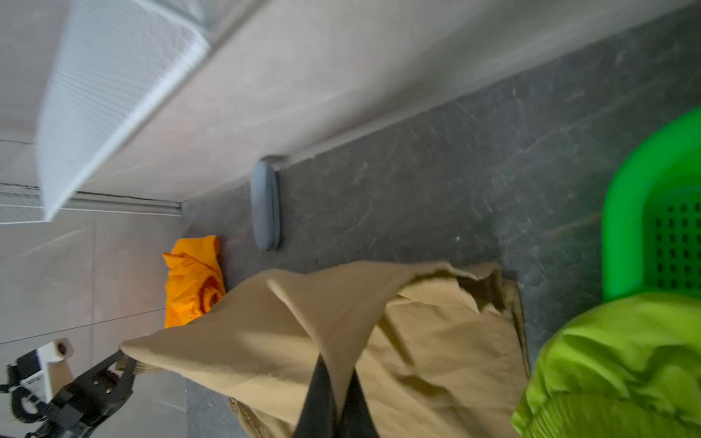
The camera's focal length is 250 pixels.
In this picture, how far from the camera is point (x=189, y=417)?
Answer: The camera is 650 millimeters from point (x=189, y=417).
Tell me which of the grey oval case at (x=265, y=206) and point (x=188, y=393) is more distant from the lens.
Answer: Point (x=188, y=393) is farther.
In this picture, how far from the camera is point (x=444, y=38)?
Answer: Maybe 248 millimeters.
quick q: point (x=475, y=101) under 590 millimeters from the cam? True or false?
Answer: true
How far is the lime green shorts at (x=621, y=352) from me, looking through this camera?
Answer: About 143 millimeters from the camera.
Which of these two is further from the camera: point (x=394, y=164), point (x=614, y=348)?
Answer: The more distant is point (x=394, y=164).
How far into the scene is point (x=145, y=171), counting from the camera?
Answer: 508 millimeters.
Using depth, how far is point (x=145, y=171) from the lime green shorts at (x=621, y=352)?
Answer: Estimated: 688 millimeters.
